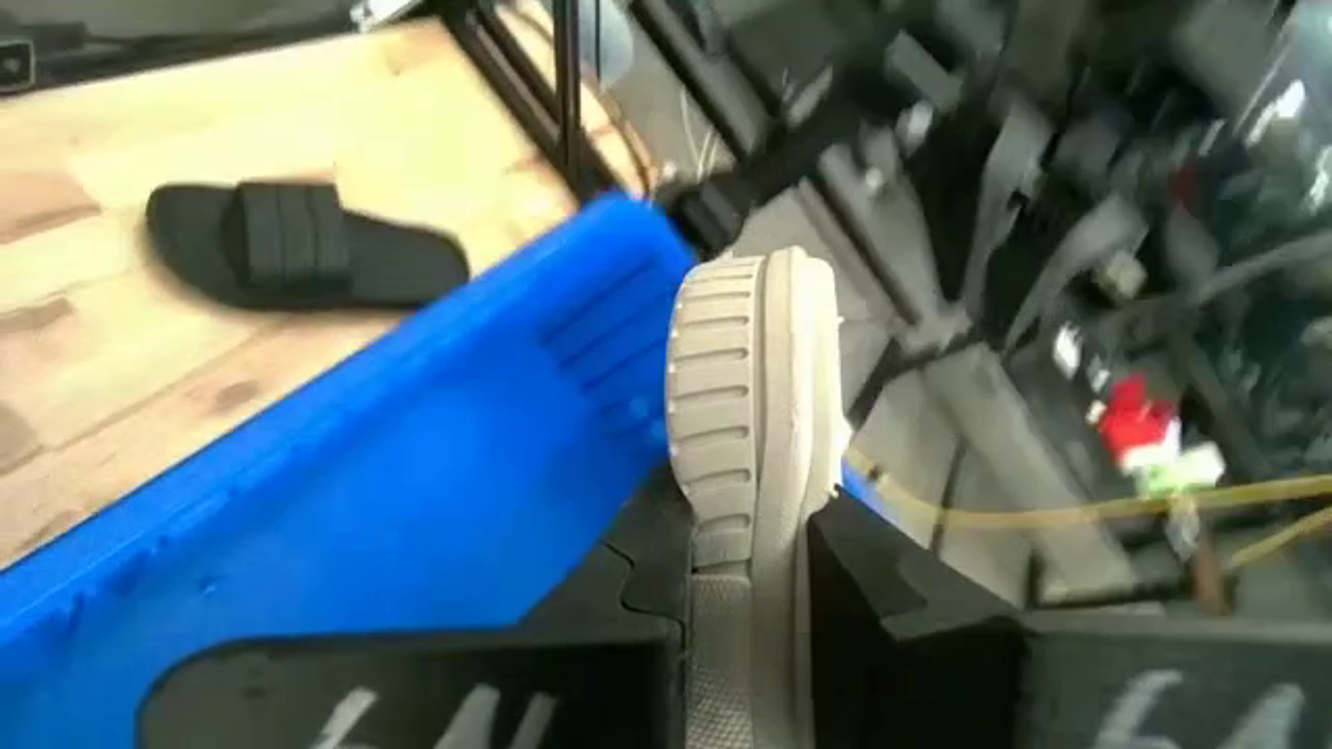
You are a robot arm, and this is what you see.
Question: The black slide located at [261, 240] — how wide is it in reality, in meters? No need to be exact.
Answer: 0.10 meters

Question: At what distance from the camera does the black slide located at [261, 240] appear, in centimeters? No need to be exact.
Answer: 49 centimeters

